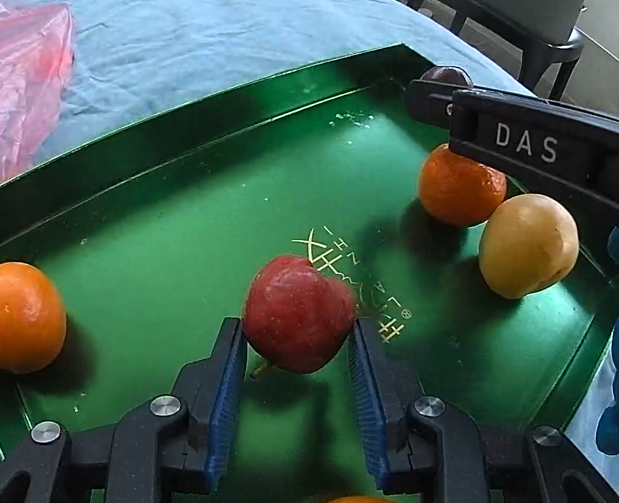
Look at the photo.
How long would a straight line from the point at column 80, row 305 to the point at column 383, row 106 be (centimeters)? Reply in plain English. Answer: Best guess: 21.8 centimeters.
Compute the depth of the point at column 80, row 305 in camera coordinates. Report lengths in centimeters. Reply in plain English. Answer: I'd say 15.0 centimeters.
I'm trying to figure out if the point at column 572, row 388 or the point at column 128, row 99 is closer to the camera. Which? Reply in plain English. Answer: The point at column 572, row 388 sits closer.
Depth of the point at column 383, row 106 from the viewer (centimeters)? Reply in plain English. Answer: That's 25.5 centimeters.
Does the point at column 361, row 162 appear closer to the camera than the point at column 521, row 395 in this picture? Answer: no
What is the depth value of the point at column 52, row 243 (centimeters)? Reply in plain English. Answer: I'd estimate 16.1 centimeters.
